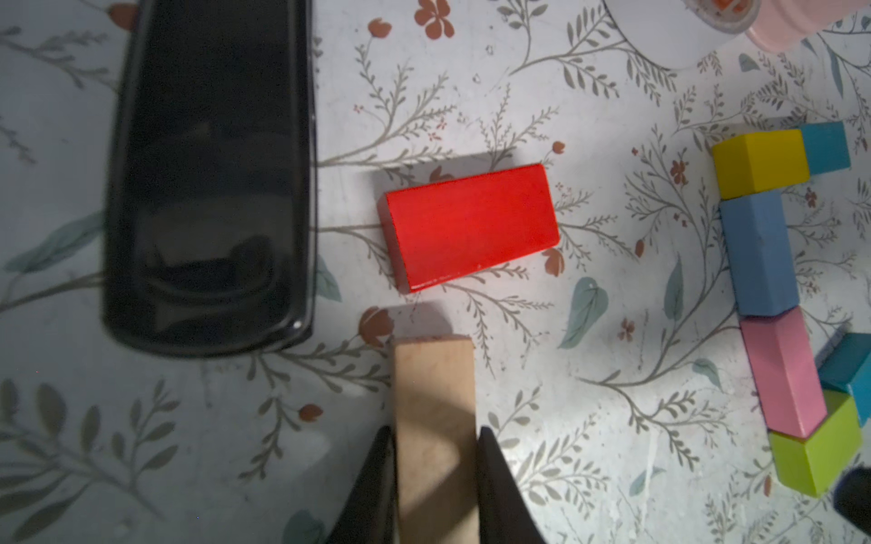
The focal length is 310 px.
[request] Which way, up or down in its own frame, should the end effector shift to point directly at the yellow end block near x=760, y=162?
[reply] Shift up.
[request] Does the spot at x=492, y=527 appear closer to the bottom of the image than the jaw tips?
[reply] Yes.
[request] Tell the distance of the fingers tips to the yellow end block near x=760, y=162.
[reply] The gap is 212 mm.
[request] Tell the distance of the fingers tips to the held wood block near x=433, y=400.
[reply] The gap is 20 mm.
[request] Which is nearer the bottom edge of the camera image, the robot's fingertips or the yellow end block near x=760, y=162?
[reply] The robot's fingertips are closer to the bottom edge than the yellow end block near x=760, y=162.
